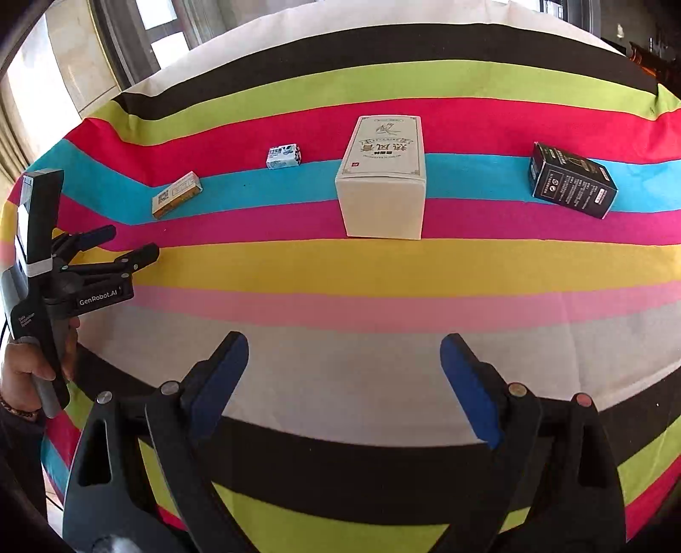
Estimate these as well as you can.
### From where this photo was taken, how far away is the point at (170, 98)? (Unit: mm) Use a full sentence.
Relative to the camera, the point at (170, 98) sits at a depth of 254 millimetres.

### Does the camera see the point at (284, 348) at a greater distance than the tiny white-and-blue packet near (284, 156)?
No.

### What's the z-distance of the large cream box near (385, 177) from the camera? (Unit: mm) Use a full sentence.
The distance between the lens and the large cream box near (385, 177) is 136 millimetres.

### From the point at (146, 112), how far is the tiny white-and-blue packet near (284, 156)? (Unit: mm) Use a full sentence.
The point at (146, 112) and the tiny white-and-blue packet near (284, 156) sit about 265 millimetres from each other.

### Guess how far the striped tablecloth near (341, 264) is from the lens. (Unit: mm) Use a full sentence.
From where the picture was taken, the striped tablecloth near (341, 264) is about 157 millimetres away.

